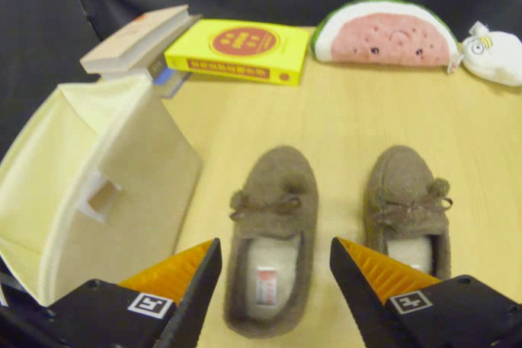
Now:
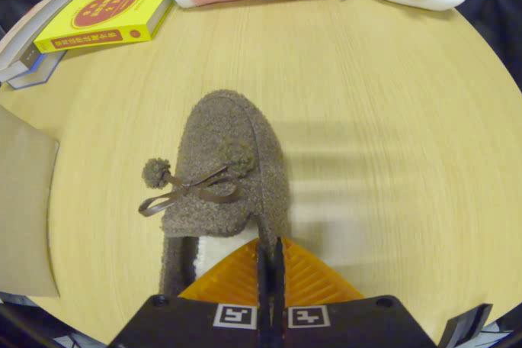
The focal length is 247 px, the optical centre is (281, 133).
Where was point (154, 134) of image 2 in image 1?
[325, 172]
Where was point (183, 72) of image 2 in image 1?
[341, 123]
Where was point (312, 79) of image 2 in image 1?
[438, 142]
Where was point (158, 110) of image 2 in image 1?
[325, 152]
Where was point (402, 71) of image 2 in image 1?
[490, 138]
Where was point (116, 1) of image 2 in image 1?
[256, 38]
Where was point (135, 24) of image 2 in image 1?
[287, 69]
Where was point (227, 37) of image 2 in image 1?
[369, 97]
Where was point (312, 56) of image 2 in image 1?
[435, 123]
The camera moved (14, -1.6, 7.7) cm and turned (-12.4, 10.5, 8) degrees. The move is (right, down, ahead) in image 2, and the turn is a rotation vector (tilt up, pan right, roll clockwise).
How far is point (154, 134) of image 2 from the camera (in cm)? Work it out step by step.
In image 1: (325, 172)
Lens distortion: too large to triangulate
Depth ≈ 24.2 cm
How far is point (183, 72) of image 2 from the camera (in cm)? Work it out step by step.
In image 1: (341, 123)
Lens distortion: too large to triangulate
Depth ≈ 28.8 cm
